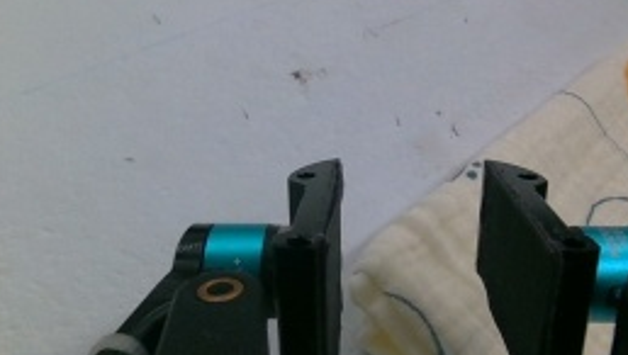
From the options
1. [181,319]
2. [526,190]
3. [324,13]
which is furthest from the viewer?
[324,13]

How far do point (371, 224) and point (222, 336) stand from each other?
0.099 metres

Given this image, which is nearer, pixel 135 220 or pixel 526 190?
pixel 526 190

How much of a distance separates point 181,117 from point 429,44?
105 millimetres

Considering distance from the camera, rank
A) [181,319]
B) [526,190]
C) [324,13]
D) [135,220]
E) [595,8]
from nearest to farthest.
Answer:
[181,319] → [526,190] → [135,220] → [324,13] → [595,8]

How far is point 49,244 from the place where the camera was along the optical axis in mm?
143

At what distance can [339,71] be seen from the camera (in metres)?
0.197

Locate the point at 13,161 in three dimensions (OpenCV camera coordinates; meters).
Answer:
(-0.085, -0.004, 0.157)

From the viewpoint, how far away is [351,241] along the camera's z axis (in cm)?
15.3

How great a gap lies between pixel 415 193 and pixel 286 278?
98 millimetres

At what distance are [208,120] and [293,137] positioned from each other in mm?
28

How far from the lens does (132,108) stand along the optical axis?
0.174 m

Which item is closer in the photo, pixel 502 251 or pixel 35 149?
pixel 502 251

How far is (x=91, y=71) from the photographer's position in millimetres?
181

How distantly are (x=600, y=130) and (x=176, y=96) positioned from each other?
0.488 ft

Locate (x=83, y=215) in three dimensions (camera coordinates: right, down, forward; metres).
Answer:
(-0.062, 0.010, 0.149)

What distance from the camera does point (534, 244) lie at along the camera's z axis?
0.255ft

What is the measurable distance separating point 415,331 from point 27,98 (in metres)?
0.136

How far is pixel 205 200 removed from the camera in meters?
0.156

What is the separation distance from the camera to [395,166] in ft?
0.565

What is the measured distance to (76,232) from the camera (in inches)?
5.73

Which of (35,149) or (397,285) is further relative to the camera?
(35,149)

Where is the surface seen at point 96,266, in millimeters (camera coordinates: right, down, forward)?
(-55, 23, 140)
